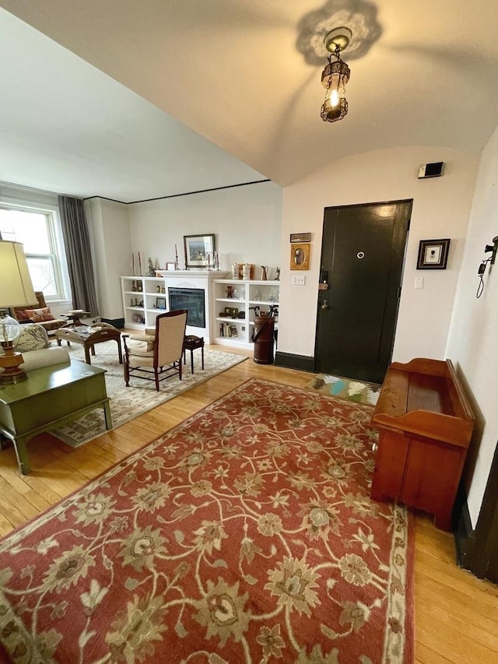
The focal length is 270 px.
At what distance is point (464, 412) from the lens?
4.52ft

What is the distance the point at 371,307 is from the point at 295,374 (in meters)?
1.24

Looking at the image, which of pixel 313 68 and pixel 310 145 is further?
pixel 310 145

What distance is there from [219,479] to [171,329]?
5.66 feet

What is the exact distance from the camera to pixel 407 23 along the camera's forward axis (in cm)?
133

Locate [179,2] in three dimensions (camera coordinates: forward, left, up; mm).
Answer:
(1196, 305, 1439)

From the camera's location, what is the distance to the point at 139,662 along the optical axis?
0.94 m

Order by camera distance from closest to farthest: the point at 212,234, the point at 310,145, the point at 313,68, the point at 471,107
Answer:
the point at 313,68
the point at 471,107
the point at 310,145
the point at 212,234

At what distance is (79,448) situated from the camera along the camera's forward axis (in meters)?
2.08

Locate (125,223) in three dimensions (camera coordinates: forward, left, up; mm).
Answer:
(6230, 2809, 2481)

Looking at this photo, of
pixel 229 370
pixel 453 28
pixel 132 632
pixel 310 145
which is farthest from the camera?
pixel 229 370

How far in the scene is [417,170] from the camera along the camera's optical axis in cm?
271

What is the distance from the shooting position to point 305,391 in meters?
3.08

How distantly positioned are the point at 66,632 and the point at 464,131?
12.7ft

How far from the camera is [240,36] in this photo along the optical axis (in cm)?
138

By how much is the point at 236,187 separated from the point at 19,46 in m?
3.31

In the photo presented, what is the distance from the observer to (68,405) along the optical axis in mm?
2051

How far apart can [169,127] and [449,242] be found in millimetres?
2962

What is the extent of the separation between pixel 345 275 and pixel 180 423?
2426 mm

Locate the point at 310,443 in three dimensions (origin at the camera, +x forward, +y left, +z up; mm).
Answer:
(2158, -482, -878)

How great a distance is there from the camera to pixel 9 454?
2.00 metres

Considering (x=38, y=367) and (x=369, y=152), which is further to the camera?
(x=369, y=152)

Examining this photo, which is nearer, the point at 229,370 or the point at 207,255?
the point at 229,370
